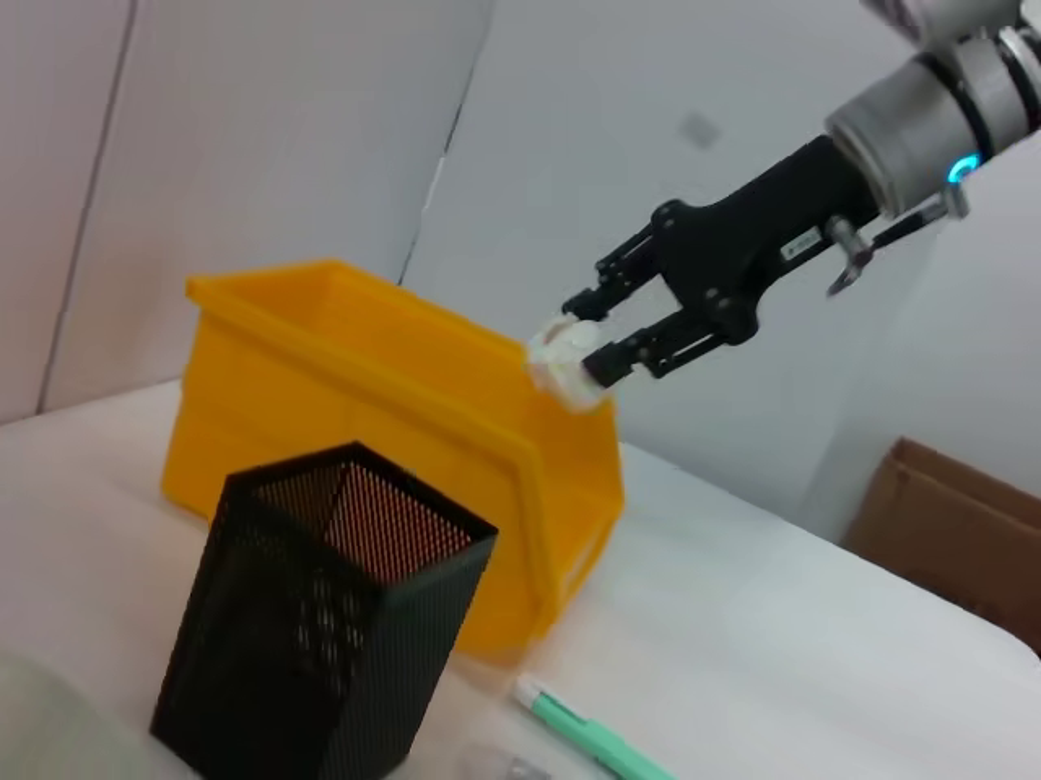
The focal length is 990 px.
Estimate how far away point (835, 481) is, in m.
2.79
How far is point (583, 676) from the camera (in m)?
0.49
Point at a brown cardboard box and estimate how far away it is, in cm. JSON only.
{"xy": [952, 528], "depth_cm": 236.9}
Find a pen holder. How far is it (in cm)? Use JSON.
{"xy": [342, 567], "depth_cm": 30.5}
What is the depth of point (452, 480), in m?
0.44
